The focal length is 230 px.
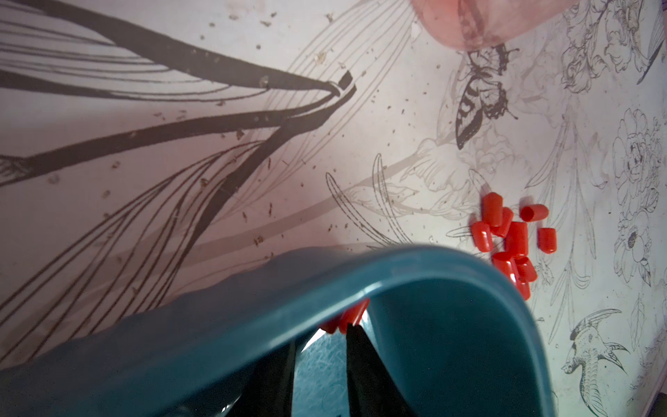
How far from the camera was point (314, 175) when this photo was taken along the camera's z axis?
4.17 inches

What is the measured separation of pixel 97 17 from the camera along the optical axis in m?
0.075

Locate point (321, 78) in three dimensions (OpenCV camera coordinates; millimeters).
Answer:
(0, -54, 106)

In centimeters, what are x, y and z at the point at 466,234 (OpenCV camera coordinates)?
(9.1, 1.8, 14.7)

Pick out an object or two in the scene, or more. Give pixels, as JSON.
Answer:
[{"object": "storage box", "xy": [414, 263]}]

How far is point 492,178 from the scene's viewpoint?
6.17 inches

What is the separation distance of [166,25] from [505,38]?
0.202 m

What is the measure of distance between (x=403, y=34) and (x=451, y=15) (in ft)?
0.134

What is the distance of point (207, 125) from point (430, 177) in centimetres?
11.6

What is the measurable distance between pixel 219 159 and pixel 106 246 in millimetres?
45

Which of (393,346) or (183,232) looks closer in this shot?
(183,232)

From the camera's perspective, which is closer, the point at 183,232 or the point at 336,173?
the point at 183,232

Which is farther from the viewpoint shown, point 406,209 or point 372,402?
point 406,209

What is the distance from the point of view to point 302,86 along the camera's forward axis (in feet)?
0.337

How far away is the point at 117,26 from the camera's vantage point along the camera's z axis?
77 mm

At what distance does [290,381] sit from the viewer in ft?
0.246

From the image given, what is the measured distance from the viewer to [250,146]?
3.74 inches

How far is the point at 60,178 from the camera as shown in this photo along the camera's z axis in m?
0.073
